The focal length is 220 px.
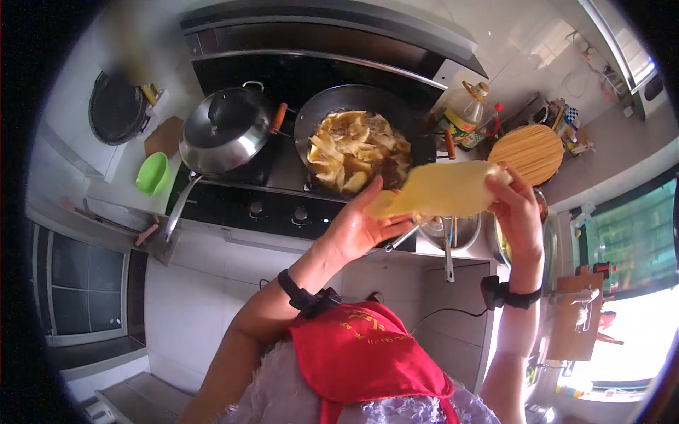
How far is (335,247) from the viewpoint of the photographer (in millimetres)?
317

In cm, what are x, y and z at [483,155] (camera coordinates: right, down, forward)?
(60.1, -31.9, 88.6)

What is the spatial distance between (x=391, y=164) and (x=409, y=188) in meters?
0.339

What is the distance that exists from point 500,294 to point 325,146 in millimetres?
575

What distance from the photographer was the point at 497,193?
24.9cm

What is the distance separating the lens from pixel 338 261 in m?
0.322

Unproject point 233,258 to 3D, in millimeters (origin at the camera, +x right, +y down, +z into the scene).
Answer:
(-803, 237, 1232)

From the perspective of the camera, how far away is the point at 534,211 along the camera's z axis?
22.1cm

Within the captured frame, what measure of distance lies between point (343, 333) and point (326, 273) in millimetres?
102

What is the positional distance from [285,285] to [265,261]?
1.140m

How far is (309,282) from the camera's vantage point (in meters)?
0.315

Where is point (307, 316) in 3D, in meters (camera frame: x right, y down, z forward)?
(-0.079, 0.147, 0.311)

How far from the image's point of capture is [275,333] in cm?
26.1

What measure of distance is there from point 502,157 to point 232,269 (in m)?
1.624

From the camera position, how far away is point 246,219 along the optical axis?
2.051 ft

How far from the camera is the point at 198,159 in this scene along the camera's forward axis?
0.467 m

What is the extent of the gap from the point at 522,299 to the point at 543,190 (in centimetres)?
92.9

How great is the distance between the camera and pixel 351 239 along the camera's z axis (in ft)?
1.068
